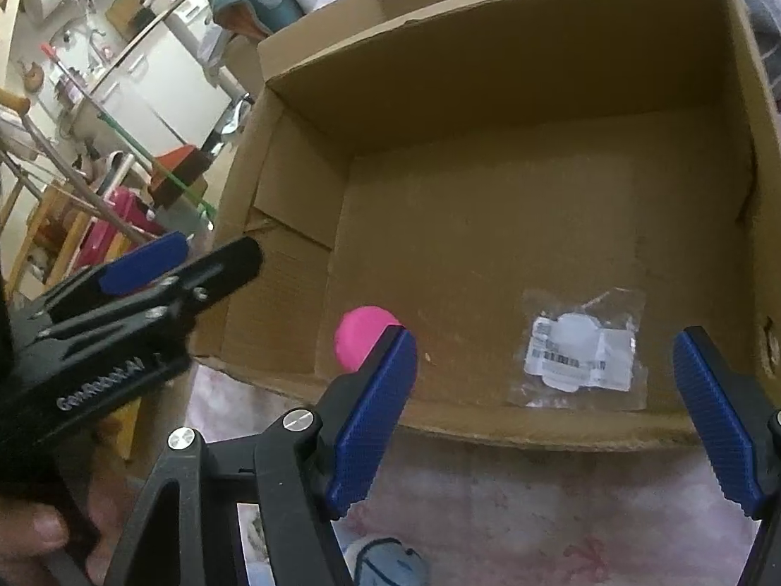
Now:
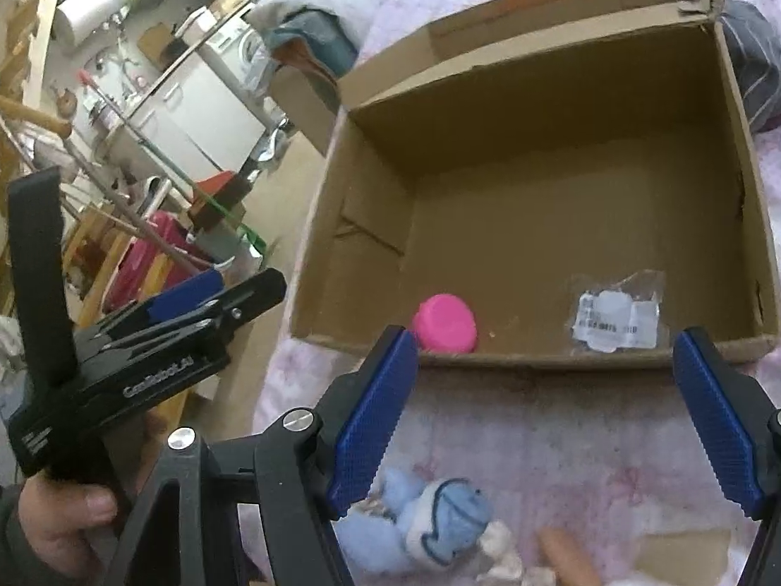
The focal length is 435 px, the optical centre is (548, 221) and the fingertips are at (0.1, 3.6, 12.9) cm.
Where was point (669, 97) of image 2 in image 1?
[658, 65]
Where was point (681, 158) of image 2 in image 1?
[669, 142]
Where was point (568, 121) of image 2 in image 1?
[531, 91]
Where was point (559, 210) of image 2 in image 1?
[514, 204]
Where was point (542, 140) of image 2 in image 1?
[499, 114]
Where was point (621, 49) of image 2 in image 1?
out of view
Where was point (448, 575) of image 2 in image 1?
out of view
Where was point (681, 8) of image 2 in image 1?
out of view
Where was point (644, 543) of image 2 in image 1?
out of view
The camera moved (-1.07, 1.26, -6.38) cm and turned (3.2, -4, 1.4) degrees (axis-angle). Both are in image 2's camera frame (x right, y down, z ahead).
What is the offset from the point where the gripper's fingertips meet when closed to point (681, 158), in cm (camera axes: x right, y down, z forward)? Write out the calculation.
Same point in image 1: (669, 142)
Lens distortion: too large to triangulate
Depth ≈ 30.3 cm
Right of the camera ≈ 9.7 cm
Down from the camera ≈ -4.6 cm
Offset = (right, down, depth) - fingertips = (9.7, -4.6, 30.3) - (0.1, 3.6, 12.9) = (9.6, -8.2, 17.4) cm
Would closing now pinch that exact spot? no
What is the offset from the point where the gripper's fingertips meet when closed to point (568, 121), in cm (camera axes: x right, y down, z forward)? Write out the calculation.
Same point in image 1: (531, 91)
Lens distortion: too large to triangulate
Depth ≈ 31.4 cm
Right of the camera ≈ 1.5 cm
Down from the camera ≈ -7.4 cm
Offset = (right, down, depth) - fingertips = (1.5, -7.4, 31.4) - (0.1, 3.6, 12.9) = (1.4, -11.0, 18.5) cm
Would closing now pinch that exact spot? no
